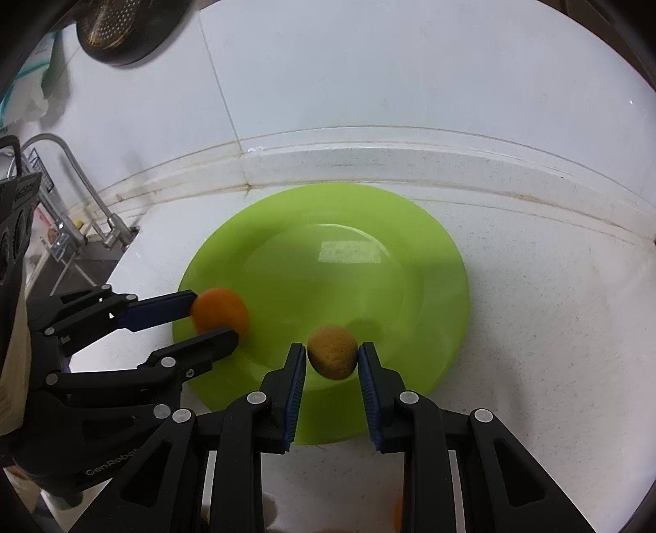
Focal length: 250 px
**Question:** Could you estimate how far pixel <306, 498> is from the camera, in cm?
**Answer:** about 10.4 centimetres

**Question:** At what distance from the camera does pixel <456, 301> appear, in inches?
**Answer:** about 5.7 inches

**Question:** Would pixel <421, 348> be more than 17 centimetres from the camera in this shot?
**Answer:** no

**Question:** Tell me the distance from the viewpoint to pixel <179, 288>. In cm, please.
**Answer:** about 18.4 centimetres

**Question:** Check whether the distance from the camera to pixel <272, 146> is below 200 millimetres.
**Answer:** no

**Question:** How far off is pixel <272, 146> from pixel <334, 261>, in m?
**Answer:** about 0.172 metres

